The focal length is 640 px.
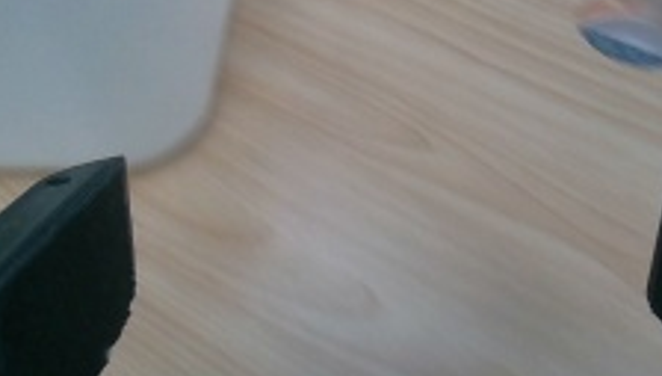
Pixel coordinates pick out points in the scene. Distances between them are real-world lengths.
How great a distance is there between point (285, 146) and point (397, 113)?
0.04m

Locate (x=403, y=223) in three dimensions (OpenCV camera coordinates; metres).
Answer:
(0.024, 0.012, 0.212)

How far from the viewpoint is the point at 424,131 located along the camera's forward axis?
23.3cm

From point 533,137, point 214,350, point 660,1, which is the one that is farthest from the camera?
point 660,1

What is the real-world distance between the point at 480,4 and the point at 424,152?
3.40 inches

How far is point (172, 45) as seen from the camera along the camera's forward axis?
0.680 feet

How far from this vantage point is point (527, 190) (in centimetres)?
21.7

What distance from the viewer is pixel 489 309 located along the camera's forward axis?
193 millimetres

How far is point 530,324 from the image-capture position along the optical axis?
0.19 m

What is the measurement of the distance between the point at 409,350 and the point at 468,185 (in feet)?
0.20

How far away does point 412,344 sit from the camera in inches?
7.43

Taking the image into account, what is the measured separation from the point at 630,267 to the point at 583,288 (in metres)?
0.02

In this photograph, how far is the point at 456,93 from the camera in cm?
24.3

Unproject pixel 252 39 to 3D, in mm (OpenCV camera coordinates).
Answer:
(-33, -62, 266)

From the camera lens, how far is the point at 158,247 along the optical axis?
211 millimetres

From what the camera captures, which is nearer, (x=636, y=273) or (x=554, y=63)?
(x=636, y=273)

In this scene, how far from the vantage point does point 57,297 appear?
0.07 metres

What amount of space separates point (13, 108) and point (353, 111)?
0.12 m

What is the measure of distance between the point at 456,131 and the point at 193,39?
0.10m

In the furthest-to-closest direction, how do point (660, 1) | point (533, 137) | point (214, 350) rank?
point (660, 1) > point (533, 137) > point (214, 350)

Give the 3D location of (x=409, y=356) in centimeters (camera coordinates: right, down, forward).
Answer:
(2.3, 4.8, 18.6)

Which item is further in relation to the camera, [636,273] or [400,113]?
[400,113]
